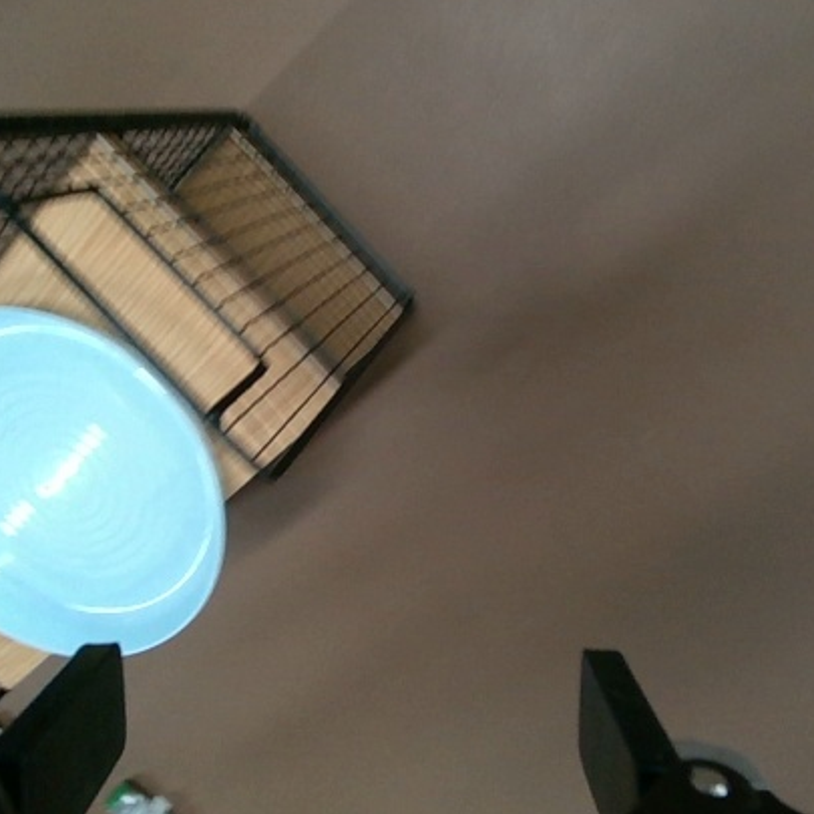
Input: Work out how far the gripper fingertips are from the pale blue plate near column 47, row 479. (in millimetres)
Output: 259 millimetres
